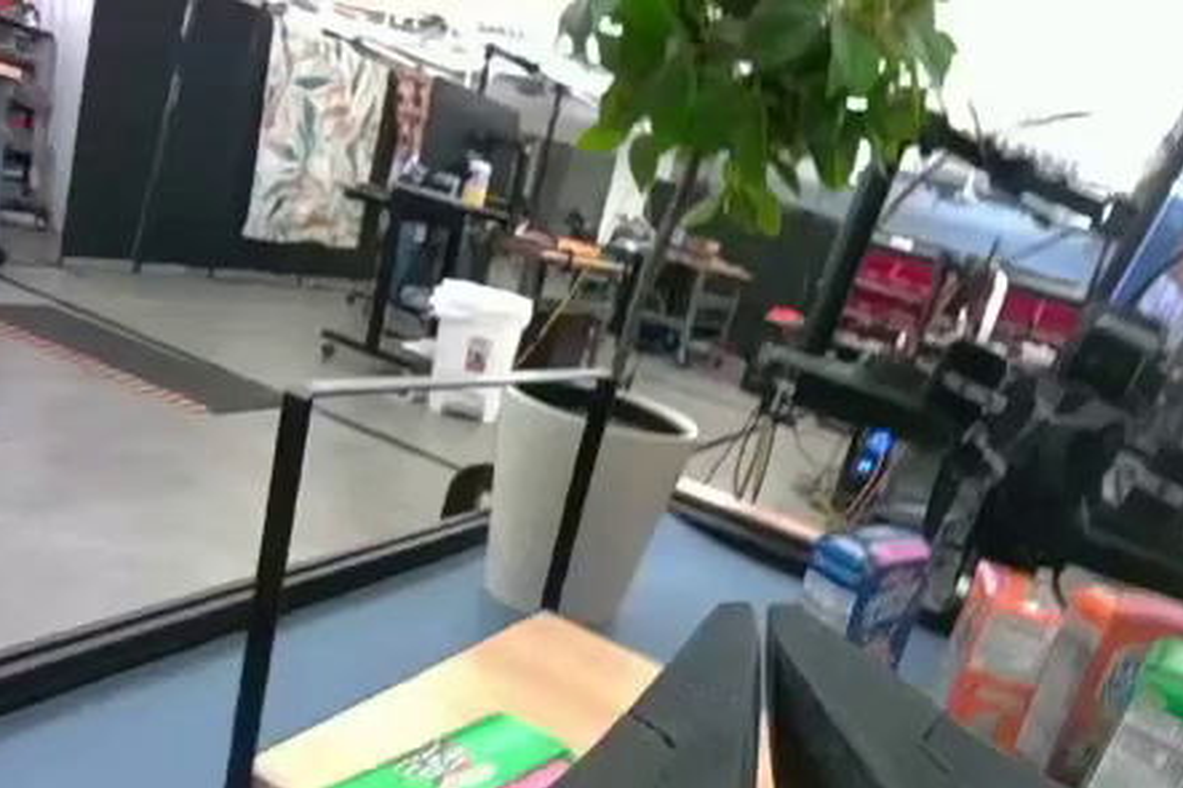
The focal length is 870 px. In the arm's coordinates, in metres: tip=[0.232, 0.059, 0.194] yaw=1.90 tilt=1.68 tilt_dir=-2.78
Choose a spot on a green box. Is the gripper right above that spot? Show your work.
Green box: at (490, 751)
Spot straight below the gripper: below the picture
Gap right in the picture ~ -0.042 m
Gap up in the picture ~ 0.205 m
Picture right, in the arm's axes = (cos(yaw), sin(yaw)) = (cos(1.90), sin(1.90)) = (-0.323, 0.946)
Picture up, in the arm's axes = (-sin(yaw), cos(yaw)) = (-0.946, -0.323)
Move = gap right * picture right + gap up * picture up = -0.042 * (-0.323, 0.946) + 0.205 * (-0.946, -0.323) = (-0.180, -0.106) m
Target = tip + move = (0.232, 0.059) + (-0.180, -0.106) = (0.052, -0.047) m
Distance to move = sqrt((-0.180)**2 + (-0.106)**2) = 0.209 m
Lined up (within 0.02 m)? 0.209 >= 0.02, so no
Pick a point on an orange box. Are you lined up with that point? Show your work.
Orange box: at (1010, 615)
Spot straight below the gripper: below the picture
Gap right in the picture ~ 0.194 m
Gap up in the picture ~ 0.326 m
Picture right, in the arm's axes = (cos(yaw), sin(yaw)) = (cos(1.90), sin(1.90)) = (-0.323, 0.946)
Picture up, in the arm's axes = (-sin(yaw), cos(yaw)) = (-0.946, -0.323)
Move = gap right * picture right + gap up * picture up = 0.194 * (-0.323, 0.946) + 0.326 * (-0.946, -0.323) = (-0.371, 0.078) m
Target = tip + move = (0.232, 0.059) + (-0.371, 0.078) = (-0.139, 0.137) m
Distance to move = sqrt((-0.371)**2 + 0.078**2) = 0.379 m
Lined up (within 0.02 m)? 0.379 >= 0.02, so no
